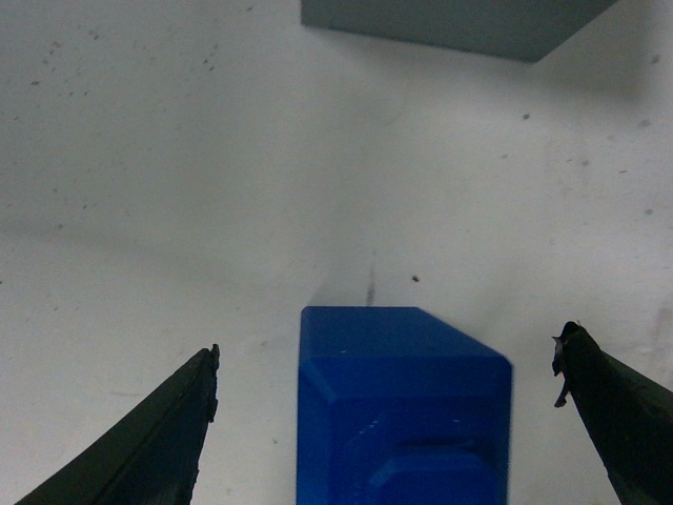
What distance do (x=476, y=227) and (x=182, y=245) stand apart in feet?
0.351

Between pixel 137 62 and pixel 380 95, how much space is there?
0.283 ft

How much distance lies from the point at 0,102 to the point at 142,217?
61mm

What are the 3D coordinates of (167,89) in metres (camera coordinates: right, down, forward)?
(-0.059, -0.059, 0.146)

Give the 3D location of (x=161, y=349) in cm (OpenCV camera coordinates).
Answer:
(-6.2, 3.2, 14.7)

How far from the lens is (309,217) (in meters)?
0.150

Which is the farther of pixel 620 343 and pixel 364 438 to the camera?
pixel 620 343

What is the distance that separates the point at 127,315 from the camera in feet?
0.479

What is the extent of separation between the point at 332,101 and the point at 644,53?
12.4cm

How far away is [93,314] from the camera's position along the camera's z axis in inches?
5.72

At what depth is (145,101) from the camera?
0.145 meters

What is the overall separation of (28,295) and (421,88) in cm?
15.7

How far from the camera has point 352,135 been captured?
0.498 feet

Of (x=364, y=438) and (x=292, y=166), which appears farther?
(x=292, y=166)

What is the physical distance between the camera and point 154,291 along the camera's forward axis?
146 mm

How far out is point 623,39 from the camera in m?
0.161

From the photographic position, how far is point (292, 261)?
5.90 inches

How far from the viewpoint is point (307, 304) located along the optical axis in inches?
5.92

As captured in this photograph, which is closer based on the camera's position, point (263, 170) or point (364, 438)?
point (364, 438)

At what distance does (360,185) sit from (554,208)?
0.075 metres

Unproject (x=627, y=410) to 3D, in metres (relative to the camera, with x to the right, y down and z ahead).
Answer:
(0.055, 0.029, 0.079)
